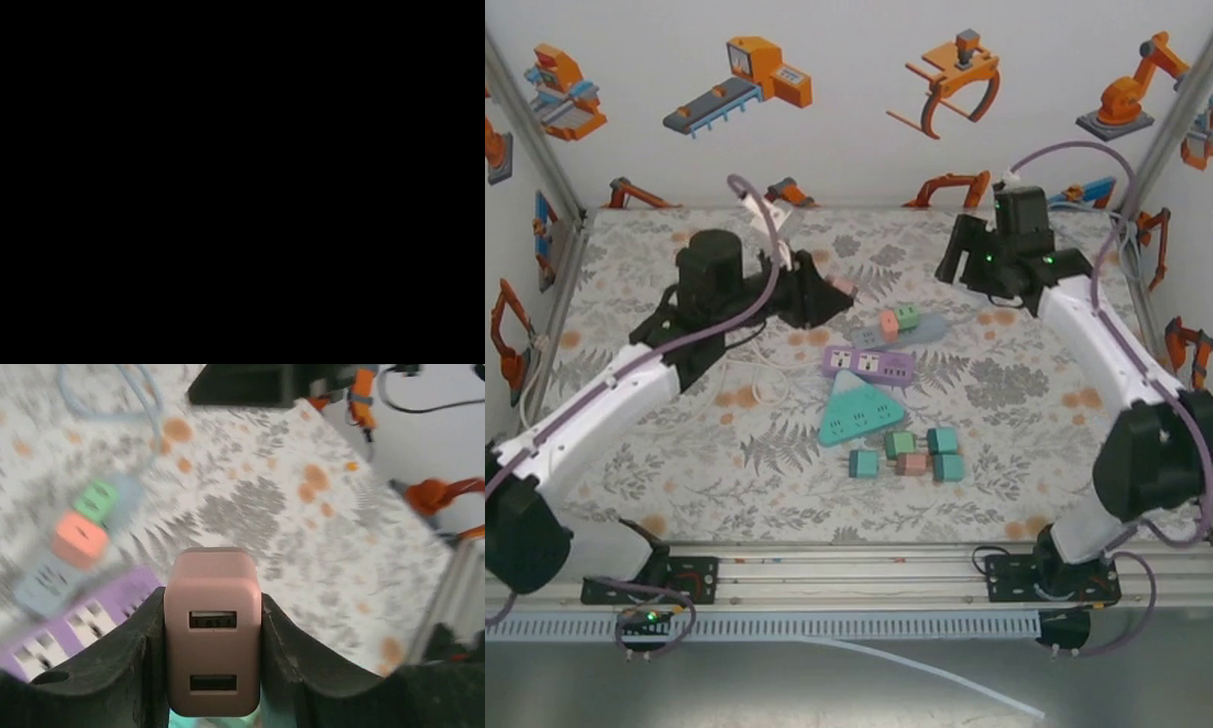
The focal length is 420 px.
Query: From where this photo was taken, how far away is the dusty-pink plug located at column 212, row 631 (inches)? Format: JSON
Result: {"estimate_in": 4.4}
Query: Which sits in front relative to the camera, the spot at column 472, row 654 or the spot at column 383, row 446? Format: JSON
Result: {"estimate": "spot at column 472, row 654"}
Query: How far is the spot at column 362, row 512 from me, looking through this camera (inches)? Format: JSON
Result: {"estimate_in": 25.9}
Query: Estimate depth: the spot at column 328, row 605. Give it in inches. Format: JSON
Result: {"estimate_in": 21.6}
